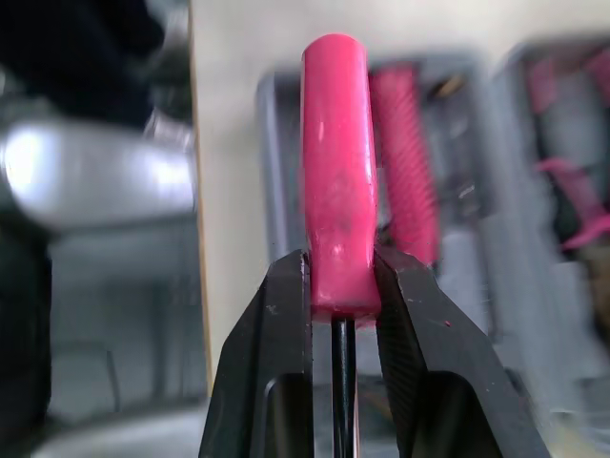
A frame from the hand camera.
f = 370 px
how far point [149, 435] from the smooth pink tool handle seen at [335, 162]
Round it. Tell me briefly.
=> Around 32 centimetres, point to point.
What's the extra depth of point [91, 204] beyond the smooth pink tool handle seen at [335, 162]? Round it. Answer in a sentence.
=> Depth difference is 21 centimetres.
What distance separates point [490, 107] from the camera? Round it. Tell me briefly.
=> Depth: 19 centimetres.
Can you tell how far point [277, 350] is from the camera? Round it. Answer in a sentence.
=> The depth is 6 centimetres.
Checking: how far is point [415, 221] from my camera right now? Round it. Tell me briefly.
=> Roughly 18 centimetres.
Figure out whether point [391, 86] or point [149, 435] is nearer the camera. Answer in a sentence.
=> It looks like point [391, 86] is nearer.
What's the length of the vector from point [490, 107] to point [415, 221]? Round it. Tell me briefly.
=> Estimated: 7 centimetres.
